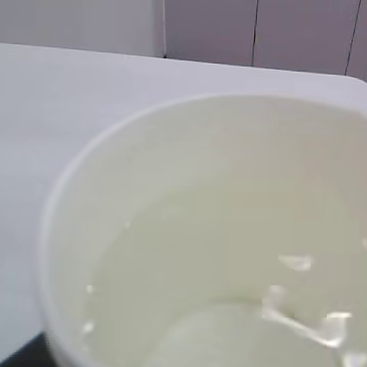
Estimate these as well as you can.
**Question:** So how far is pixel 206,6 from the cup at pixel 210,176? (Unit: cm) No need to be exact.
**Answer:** 158cm.

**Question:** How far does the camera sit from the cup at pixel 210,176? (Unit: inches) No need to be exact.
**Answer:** 5in.

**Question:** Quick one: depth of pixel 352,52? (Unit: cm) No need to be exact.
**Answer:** 159cm.

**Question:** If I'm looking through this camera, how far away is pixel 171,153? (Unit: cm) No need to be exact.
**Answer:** 11cm.

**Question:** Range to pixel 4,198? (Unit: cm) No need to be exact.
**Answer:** 35cm.

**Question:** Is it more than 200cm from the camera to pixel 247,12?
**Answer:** No.

